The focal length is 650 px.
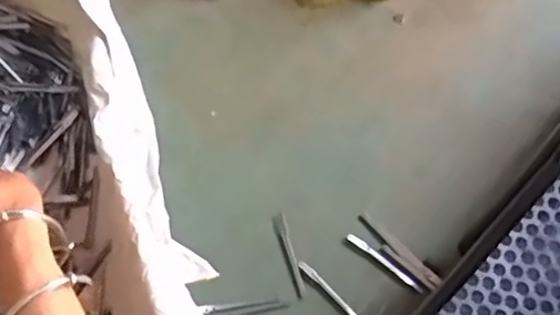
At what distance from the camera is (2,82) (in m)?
0.52

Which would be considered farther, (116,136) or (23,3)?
(23,3)

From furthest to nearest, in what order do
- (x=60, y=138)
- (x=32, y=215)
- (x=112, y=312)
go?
(x=60, y=138), (x=112, y=312), (x=32, y=215)

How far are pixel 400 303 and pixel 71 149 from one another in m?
0.29

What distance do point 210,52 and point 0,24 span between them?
0.591 ft

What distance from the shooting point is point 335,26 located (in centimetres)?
58.0

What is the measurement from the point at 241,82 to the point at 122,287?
0.20 metres

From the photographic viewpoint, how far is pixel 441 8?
1.923 feet

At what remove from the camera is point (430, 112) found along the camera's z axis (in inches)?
21.18

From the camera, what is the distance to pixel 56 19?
1.836ft

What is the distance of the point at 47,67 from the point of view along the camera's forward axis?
0.55 m

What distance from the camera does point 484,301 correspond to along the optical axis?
1.370ft

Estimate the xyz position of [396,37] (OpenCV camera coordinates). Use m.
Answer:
(0.099, -0.103, 0.569)

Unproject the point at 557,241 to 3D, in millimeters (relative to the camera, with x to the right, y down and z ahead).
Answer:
(178, 54, 429)

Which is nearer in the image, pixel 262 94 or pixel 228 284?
pixel 228 284

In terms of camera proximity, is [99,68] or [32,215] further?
[99,68]

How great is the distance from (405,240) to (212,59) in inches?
8.86

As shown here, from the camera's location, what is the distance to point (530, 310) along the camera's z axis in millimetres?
418

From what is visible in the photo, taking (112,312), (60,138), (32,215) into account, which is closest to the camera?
(32,215)

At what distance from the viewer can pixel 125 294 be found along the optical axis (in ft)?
1.56

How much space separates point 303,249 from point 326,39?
0.19m

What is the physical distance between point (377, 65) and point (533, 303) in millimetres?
230

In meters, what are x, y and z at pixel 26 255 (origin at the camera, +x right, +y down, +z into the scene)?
(-0.151, 0.058, 0.374)
